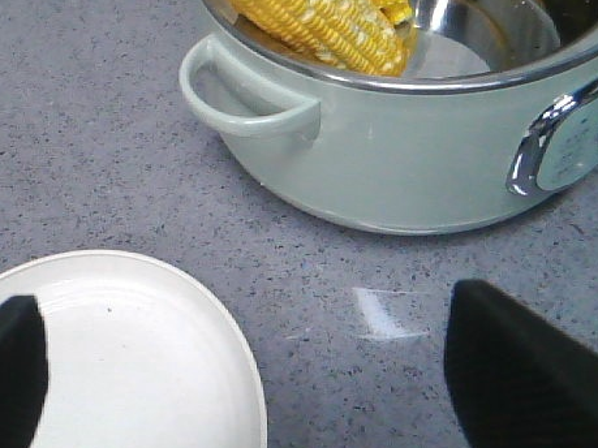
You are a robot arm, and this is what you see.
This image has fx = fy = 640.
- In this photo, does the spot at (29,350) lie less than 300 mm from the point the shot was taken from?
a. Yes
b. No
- a
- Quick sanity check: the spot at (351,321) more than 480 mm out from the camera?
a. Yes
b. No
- b
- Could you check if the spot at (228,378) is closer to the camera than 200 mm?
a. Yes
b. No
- b
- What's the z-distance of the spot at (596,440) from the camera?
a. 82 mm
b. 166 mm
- a
